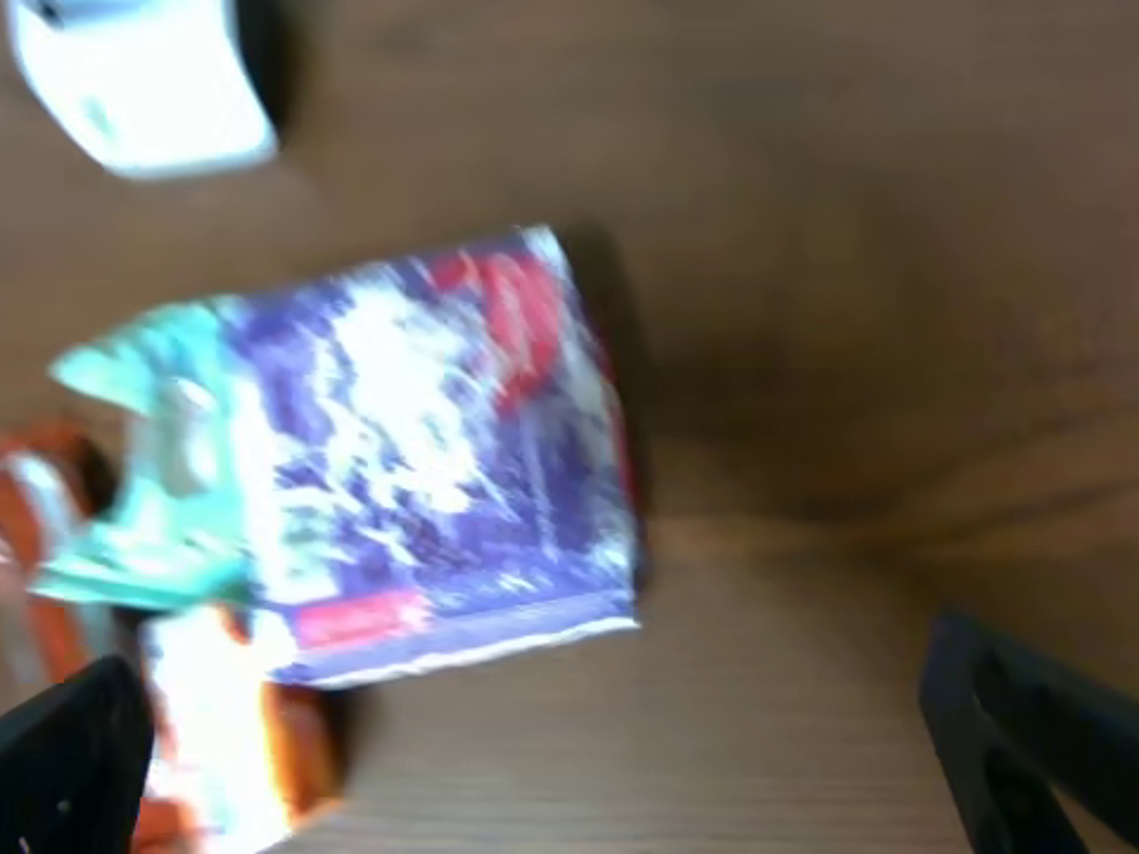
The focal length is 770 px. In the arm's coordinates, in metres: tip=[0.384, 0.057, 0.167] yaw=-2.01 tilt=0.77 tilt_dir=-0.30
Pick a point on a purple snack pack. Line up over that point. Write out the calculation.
Purple snack pack: at (442, 532)
Where the gripper would land: (585, 698)
Offset right in the image ≈ -0.037 m
Offset up in the image ≈ 0.046 m
Image right, in the arm's axes = (cos(yaw), sin(yaw)) = (cos(-2.01), sin(-2.01)) = (-0.425, -0.905)
Image up, in the arm's axes = (-sin(yaw), cos(yaw)) = (0.905, -0.425)
Move = offset right · image right + offset up · image up = -0.037 · (-0.425, -0.905) + 0.046 · (0.905, -0.425) = (0.057, 0.014) m
Target = tip + move = (0.384, 0.057) + (0.057, 0.014) = (0.441, 0.071) m
Length of the move = √(0.057² + 0.014²) = 0.059 m
Already lined up (within 0.02 m)? 0.059 ≥ 0.02, so no
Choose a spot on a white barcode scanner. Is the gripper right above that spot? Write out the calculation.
White barcode scanner: at (131, 67)
Where the gripper would land: (585, 698)
Offset right in the image ≈ -0.165 m
Offset up in the image ≈ 0.230 m
Image right, in the arm's axes = (cos(yaw), sin(yaw)) = (cos(-2.01), sin(-2.01)) = (-0.425, -0.905)
Image up, in the arm's axes = (-sin(yaw), cos(yaw)) = (0.905, -0.425)
Move = offset right · image right + offset up · image up = -0.165 · (-0.425, -0.905) + 0.230 · (0.905, -0.425) = (0.278, 0.052) m
Target = tip + move = (0.384, 0.057) + (0.278, 0.052) = (0.662, 0.109) m
Length of the move = √(0.278² + 0.052²) = 0.283 m
Lined up (within 0.02 m)? 0.283 ≥ 0.02, so no
